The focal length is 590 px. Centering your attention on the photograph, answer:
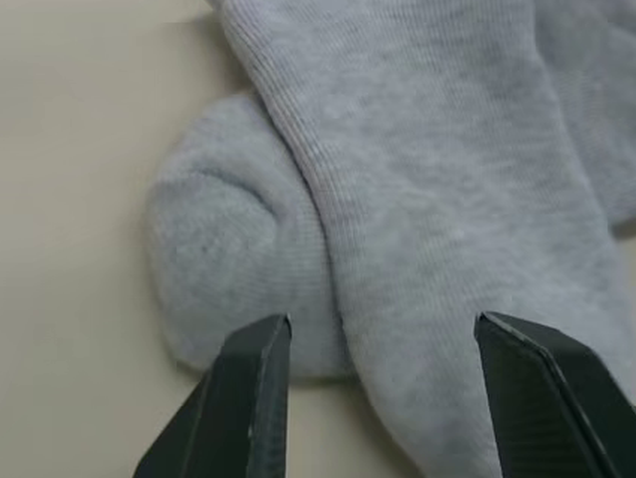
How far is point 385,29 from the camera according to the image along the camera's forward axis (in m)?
0.151

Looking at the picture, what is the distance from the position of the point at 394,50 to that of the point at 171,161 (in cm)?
6.3

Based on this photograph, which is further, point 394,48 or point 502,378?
point 394,48

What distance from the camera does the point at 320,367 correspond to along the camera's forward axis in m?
0.119

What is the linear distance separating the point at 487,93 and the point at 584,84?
3.4 cm

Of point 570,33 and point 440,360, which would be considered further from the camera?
point 570,33

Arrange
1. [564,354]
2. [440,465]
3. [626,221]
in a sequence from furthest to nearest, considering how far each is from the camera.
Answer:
1. [626,221]
2. [440,465]
3. [564,354]

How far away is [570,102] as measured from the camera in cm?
15.9

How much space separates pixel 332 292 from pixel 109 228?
0.160 ft

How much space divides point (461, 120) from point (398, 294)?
0.049 meters

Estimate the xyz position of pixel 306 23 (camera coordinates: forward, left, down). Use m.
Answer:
(0.145, 0.003, -0.051)

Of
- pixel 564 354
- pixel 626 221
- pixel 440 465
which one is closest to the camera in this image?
pixel 564 354

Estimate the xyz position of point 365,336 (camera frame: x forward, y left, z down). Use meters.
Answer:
(0.117, -0.009, 0.019)

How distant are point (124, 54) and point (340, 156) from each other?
0.057 m

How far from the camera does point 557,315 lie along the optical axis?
0.124m

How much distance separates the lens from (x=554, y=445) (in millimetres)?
67

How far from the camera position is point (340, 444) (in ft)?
0.376

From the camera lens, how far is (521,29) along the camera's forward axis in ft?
0.506

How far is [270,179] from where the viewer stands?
12.5cm

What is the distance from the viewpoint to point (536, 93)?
0.147 metres

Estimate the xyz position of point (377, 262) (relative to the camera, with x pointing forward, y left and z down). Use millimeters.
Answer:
(121, -12, 5)

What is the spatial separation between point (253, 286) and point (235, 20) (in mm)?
62
